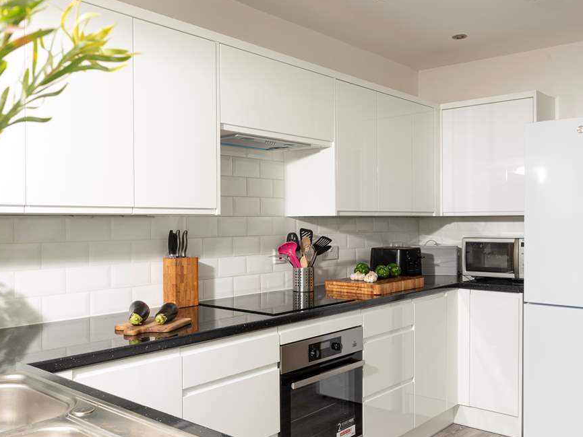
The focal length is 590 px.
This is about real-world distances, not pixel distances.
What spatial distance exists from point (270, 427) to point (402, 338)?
1.14 m

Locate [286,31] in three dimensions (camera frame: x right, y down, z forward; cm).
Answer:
(-3, -114, 362)

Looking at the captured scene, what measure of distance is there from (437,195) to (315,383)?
2099 millimetres

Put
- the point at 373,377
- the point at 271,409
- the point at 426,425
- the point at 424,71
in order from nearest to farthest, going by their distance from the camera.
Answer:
the point at 271,409, the point at 373,377, the point at 426,425, the point at 424,71

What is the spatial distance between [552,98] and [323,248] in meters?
2.06

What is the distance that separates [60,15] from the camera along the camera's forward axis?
2.02 metres

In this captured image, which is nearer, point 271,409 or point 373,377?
point 271,409

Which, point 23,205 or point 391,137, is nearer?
point 23,205

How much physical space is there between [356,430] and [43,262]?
1716 millimetres

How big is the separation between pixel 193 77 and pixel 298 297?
128cm

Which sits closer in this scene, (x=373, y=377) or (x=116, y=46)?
(x=116, y=46)

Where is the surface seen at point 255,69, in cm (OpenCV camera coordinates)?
(-17, -72, 286)

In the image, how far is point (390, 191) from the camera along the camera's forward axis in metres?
3.84

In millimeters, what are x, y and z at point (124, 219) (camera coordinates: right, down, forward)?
(-765, 6, 2700)

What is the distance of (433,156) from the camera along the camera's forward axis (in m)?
4.28

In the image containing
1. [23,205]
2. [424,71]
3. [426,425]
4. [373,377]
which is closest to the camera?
[23,205]

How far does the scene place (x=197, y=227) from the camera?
3049 millimetres

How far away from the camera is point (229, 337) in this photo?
2.31 m

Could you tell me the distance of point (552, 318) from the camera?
3434 mm

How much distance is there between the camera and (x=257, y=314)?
261cm

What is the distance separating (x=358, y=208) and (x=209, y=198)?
119cm

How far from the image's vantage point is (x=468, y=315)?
3.88 m

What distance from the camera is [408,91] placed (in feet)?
15.5
